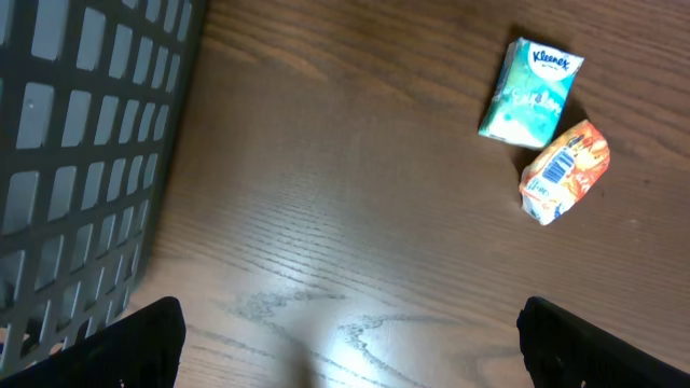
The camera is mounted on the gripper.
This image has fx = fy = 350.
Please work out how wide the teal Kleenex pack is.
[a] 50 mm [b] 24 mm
[a] 50 mm
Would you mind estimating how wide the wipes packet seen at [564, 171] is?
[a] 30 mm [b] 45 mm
[b] 45 mm
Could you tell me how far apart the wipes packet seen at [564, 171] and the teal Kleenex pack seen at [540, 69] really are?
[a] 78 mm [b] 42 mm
[a] 78 mm
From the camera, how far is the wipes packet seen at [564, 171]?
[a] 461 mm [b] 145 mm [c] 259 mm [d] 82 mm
[c] 259 mm
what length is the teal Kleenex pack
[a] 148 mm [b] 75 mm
[b] 75 mm
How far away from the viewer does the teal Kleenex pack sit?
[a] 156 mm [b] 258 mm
[b] 258 mm
